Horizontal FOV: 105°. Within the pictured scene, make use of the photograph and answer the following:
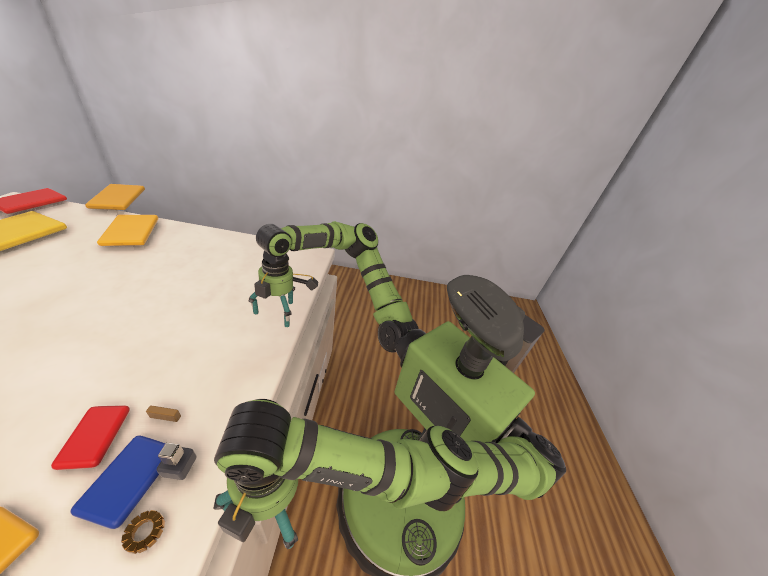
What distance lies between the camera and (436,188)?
2346 millimetres

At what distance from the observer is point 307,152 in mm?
2261

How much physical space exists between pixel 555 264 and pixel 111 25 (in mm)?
3694

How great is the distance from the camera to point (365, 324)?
7.626 ft

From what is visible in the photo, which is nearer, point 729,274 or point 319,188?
point 729,274

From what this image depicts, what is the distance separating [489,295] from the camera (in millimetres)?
550

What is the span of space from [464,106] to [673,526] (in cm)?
258.8

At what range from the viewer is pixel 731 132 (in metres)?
1.469

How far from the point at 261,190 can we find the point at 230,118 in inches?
21.14

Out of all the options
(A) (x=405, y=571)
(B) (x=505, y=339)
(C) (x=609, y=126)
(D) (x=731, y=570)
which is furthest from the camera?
(C) (x=609, y=126)

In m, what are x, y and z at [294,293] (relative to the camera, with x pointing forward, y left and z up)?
(1.340, 0.407, -0.025)

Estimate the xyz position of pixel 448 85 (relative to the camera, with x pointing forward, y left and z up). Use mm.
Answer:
(1930, -422, 1325)

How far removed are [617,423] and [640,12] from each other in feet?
7.820

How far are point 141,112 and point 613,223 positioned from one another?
3.553 metres

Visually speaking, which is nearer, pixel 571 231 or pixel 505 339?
pixel 505 339

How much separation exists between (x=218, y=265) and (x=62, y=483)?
911 mm

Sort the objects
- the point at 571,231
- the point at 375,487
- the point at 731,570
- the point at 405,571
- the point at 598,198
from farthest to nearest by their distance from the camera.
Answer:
the point at 571,231 > the point at 598,198 > the point at 731,570 > the point at 405,571 > the point at 375,487

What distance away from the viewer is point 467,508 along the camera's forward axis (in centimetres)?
146.0

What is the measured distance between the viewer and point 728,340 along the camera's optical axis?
1.333m

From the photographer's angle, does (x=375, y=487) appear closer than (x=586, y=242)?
Yes

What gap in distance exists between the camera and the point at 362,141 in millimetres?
2181

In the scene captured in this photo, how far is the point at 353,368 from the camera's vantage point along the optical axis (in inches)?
78.35

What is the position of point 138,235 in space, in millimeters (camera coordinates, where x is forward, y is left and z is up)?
(1428, 1188, 254)
